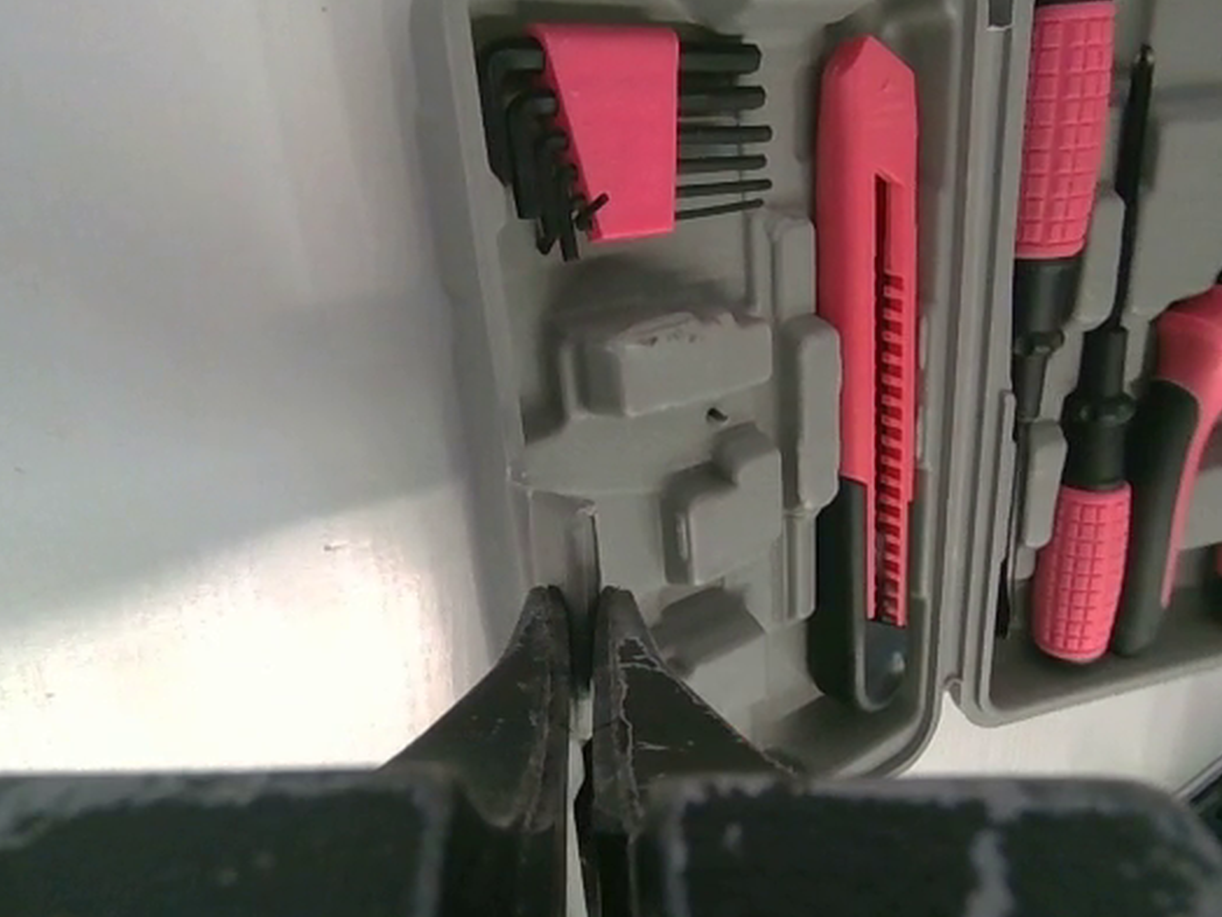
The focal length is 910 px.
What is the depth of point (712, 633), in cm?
20.1
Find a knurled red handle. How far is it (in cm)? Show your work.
Pixel: (1083, 563)
Endpoints: (1040, 563), (1122, 578)
Span in pixels = sqrt((1122 - 1040)**2 + (578 - 563)**2) = 83 px
Physical span ~ 2.2 cm
Depth = focal length * physical span / span in pixels = 910 * 2.2 / 83 = 24.1 cm
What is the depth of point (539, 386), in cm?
16.2
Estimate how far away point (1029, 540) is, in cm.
24.4
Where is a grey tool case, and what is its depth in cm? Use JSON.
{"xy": [651, 383], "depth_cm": 16.0}
